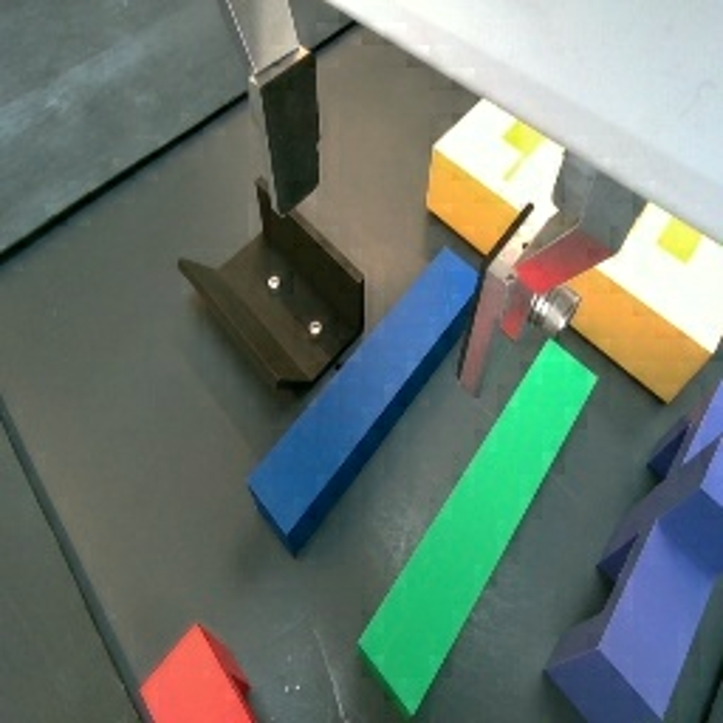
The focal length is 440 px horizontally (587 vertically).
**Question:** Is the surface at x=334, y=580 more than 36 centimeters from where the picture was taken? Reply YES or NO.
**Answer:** NO

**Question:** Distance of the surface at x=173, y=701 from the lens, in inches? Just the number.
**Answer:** 7.4

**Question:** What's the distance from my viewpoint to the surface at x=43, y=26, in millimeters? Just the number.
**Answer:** 391

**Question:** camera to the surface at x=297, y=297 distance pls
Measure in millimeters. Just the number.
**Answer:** 358

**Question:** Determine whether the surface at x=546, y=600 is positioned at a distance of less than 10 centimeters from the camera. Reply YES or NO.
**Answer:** NO

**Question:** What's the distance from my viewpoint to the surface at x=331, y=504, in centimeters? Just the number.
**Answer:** 28.5

